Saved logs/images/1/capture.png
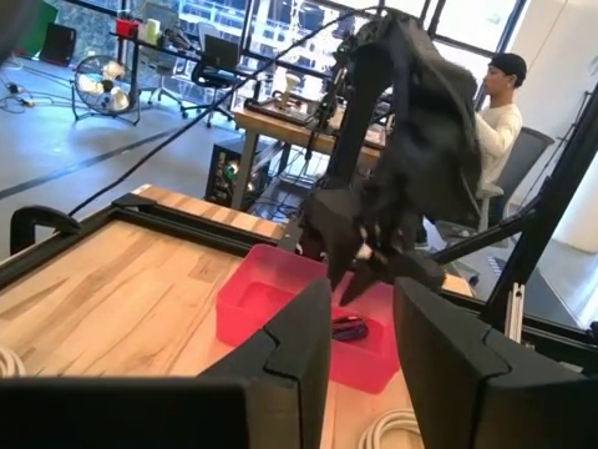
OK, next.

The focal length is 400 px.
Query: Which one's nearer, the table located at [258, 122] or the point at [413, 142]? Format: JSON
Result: {"result": "point at [413, 142]"}
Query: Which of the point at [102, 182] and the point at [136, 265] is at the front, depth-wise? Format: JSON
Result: {"result": "point at [136, 265]"}
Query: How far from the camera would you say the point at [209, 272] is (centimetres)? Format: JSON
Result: {"result_cm": 69}
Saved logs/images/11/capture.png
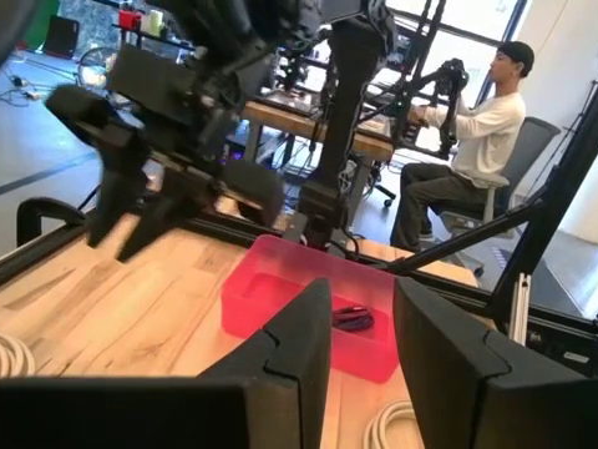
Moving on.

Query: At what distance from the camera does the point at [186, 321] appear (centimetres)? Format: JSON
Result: {"result_cm": 55}
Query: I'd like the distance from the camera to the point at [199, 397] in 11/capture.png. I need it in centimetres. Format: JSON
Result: {"result_cm": 4}
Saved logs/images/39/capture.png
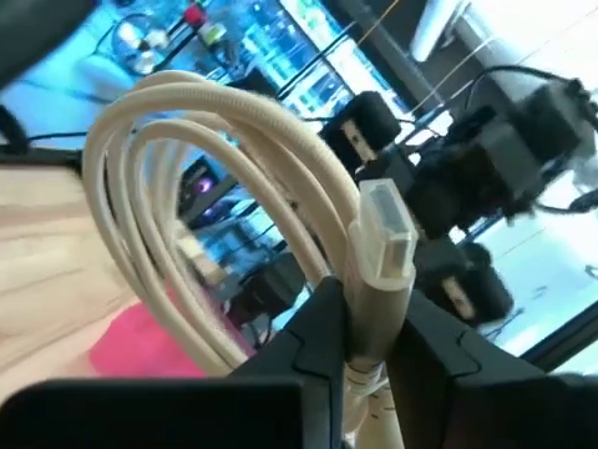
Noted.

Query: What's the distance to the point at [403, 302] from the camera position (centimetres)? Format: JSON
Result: {"result_cm": 8}
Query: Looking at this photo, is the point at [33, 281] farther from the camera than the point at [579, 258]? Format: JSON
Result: {"result": false}
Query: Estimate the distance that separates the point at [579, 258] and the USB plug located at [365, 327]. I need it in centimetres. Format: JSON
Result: {"result_cm": 475}
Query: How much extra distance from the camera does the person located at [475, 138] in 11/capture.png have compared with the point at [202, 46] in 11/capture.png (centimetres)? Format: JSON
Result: {"result_cm": 189}
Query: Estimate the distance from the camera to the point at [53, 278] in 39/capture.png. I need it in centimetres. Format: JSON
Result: {"result_cm": 50}
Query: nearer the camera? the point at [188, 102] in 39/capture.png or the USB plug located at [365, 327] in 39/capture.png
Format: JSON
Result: {"result": "USB plug located at [365, 327] in 39/capture.png"}
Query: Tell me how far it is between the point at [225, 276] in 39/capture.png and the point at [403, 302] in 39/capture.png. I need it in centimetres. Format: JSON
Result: {"result_cm": 78}
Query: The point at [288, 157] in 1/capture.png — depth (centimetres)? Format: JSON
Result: {"result_cm": 323}
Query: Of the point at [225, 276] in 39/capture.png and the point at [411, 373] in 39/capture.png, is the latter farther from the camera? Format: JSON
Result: {"result": false}
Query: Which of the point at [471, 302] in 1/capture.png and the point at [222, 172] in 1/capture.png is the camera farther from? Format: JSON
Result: {"result": "point at [222, 172] in 1/capture.png"}
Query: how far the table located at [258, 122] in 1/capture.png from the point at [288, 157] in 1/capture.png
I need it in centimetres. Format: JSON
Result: {"result_cm": 126}
